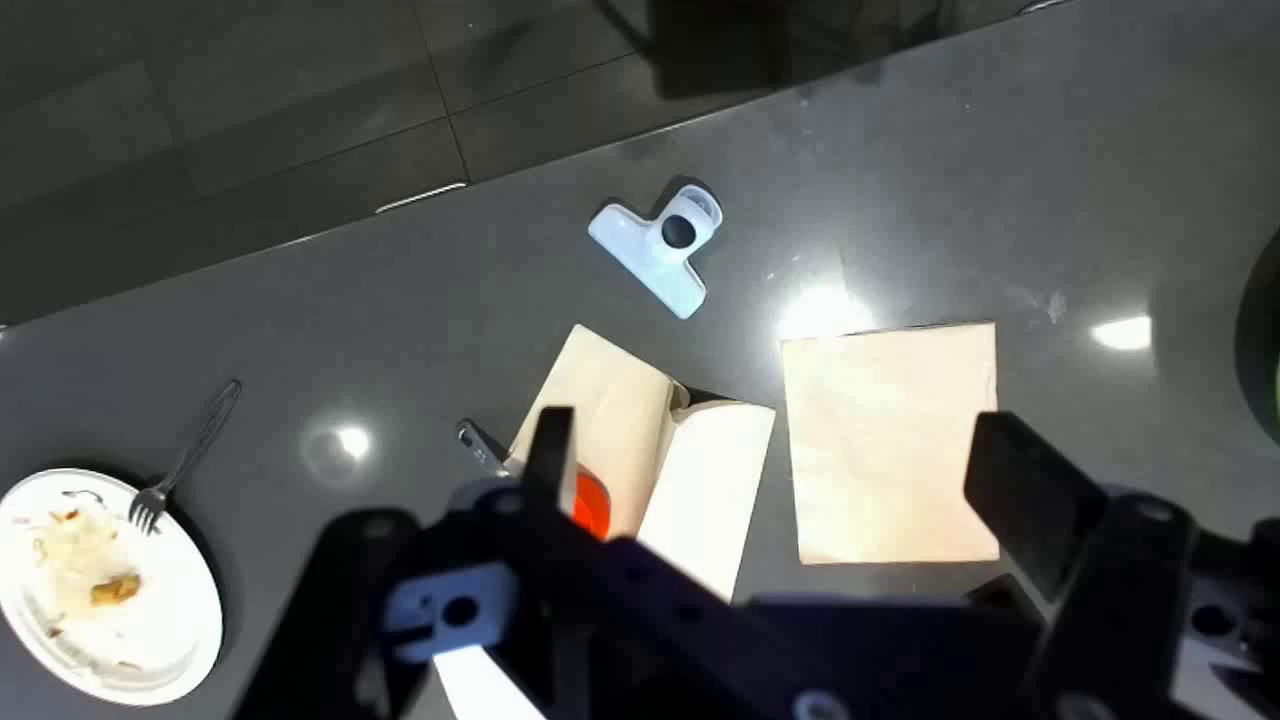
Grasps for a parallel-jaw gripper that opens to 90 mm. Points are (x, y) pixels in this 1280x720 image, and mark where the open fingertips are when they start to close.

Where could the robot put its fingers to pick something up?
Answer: [[639, 191], [705, 277]]

